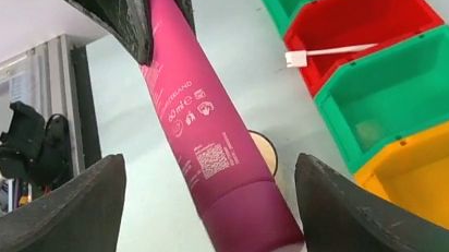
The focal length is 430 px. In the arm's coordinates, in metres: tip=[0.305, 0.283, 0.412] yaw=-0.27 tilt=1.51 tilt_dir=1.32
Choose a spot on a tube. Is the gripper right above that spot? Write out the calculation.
Tube: at (255, 235)
Going straight down, the gripper lands at: (210, 164)
Error right in the image ≈ 0.013 m
Error up in the image ≈ -0.024 m
Image right, in the arm's axes = (cos(yaw), sin(yaw)) = (cos(-0.27), sin(-0.27)) = (0.964, -0.267)
Image up, in the arm's axes = (-sin(yaw), cos(yaw)) = (0.267, 0.964)
Move = error right × image right + error up × image up = 0.013 × (0.964, -0.267) + (-0.024) × (0.267, 0.964) = (0.006, -0.027) m
Goal = tip + move = (0.305, 0.283) + (0.006, -0.027) = (0.311, 0.256) m
Distance to move = √(0.006² + (-0.027)²) = 0.028 m
Lined up (within 0.02 m)? 0.028 ≥ 0.02, so no
